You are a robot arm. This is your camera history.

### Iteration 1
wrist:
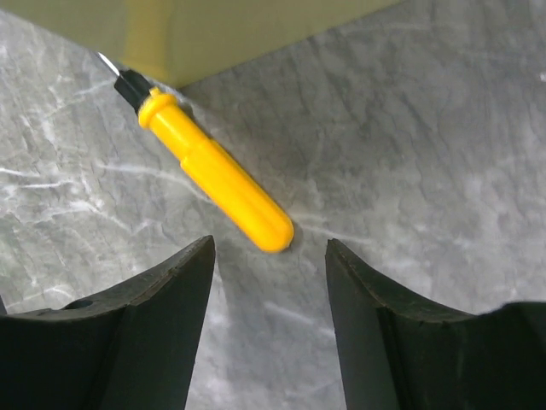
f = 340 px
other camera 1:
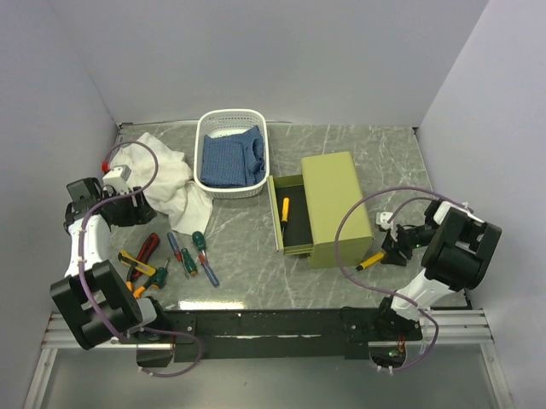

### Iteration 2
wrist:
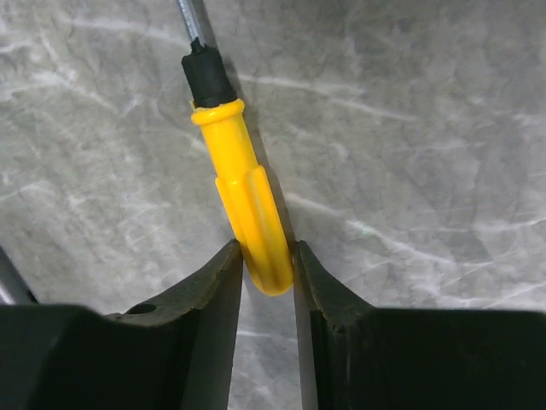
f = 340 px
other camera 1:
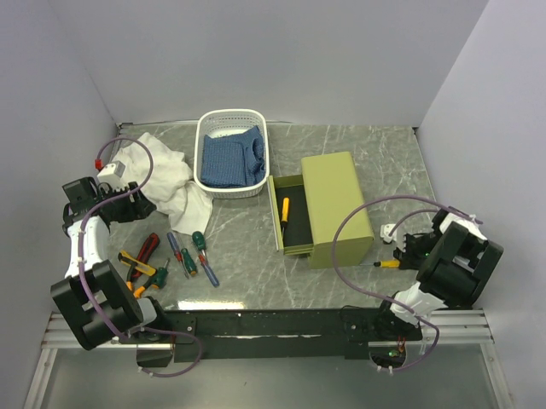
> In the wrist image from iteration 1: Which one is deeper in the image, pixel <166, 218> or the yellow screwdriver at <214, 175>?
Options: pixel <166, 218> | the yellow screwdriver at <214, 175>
pixel <166, 218>
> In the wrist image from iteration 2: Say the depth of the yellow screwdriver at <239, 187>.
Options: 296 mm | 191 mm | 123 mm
123 mm
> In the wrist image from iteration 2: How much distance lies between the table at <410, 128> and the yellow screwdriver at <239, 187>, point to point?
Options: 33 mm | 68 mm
68 mm
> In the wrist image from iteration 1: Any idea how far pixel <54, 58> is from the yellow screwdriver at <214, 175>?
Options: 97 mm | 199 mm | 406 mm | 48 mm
97 mm
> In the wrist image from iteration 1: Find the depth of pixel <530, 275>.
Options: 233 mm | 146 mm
146 mm
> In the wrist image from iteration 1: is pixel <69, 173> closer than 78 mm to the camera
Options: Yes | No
No
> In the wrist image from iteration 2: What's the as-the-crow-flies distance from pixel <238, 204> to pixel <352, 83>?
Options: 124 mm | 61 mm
61 mm
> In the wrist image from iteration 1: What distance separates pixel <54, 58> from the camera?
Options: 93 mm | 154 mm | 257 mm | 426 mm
154 mm
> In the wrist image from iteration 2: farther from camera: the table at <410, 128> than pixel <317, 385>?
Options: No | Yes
Yes
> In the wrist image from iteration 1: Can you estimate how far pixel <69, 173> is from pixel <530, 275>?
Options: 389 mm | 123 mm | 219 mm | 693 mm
219 mm
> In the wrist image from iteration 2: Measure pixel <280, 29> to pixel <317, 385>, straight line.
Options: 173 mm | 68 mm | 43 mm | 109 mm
109 mm
